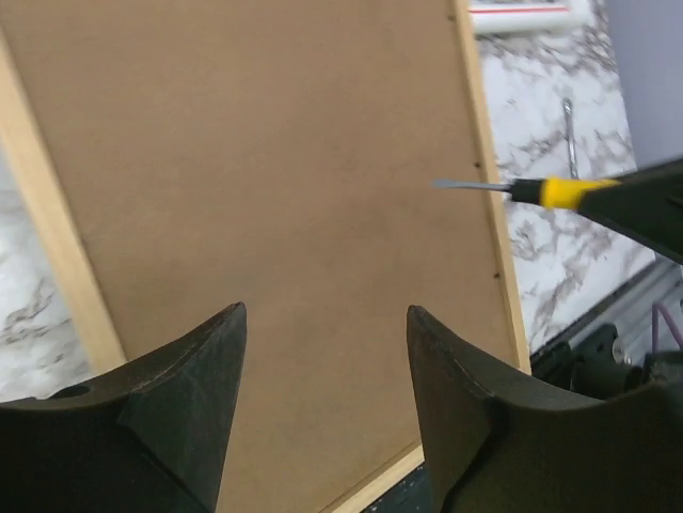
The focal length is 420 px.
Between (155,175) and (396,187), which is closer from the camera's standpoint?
(155,175)

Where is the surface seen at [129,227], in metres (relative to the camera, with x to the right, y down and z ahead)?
(-0.113, -0.018, 0.219)

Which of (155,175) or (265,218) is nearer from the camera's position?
(155,175)

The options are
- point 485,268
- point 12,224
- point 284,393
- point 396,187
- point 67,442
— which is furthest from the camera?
point 485,268

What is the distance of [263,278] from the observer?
26.2 cm

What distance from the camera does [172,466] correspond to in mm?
85

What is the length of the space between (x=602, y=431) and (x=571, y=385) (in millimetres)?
473

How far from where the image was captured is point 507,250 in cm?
38.5

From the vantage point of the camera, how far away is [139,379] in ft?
0.269

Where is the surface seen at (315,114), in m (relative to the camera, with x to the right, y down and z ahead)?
(-0.020, -0.098, 0.278)

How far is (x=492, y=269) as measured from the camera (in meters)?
0.383

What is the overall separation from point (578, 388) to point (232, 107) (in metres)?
0.434

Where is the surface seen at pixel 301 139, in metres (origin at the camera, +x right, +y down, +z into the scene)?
(-0.029, -0.080, 0.273)

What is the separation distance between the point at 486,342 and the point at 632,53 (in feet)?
1.568

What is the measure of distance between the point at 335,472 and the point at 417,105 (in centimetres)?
28.1

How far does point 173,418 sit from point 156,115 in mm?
190

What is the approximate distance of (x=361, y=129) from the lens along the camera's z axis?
29.8 centimetres

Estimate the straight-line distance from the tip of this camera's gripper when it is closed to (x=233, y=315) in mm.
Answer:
33

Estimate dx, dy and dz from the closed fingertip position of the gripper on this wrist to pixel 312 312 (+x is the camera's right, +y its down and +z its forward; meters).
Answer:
(-0.016, 0.015, 0.133)

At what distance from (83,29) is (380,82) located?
0.186 metres

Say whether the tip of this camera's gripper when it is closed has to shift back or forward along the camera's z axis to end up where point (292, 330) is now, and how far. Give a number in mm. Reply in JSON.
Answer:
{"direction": "forward", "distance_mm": 126}

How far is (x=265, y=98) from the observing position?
0.848ft

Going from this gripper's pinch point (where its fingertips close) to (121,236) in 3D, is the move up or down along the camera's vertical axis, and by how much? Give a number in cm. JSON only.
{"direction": "up", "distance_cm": 3.2}

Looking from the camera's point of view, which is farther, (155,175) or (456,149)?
(456,149)

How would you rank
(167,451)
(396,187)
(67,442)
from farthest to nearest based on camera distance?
(396,187) > (167,451) > (67,442)

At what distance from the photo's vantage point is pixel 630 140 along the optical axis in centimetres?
57.4

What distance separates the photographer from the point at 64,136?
201 millimetres
